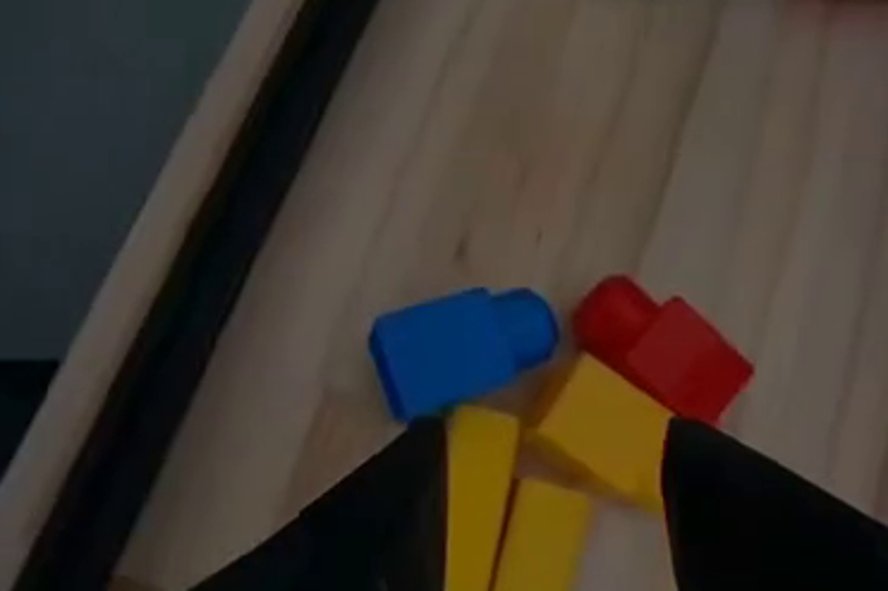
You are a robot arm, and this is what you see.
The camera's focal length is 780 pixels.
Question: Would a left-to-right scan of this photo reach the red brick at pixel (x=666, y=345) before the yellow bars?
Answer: no

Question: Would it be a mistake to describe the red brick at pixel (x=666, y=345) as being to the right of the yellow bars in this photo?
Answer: no

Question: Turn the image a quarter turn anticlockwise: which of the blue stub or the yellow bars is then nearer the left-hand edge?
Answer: the blue stub

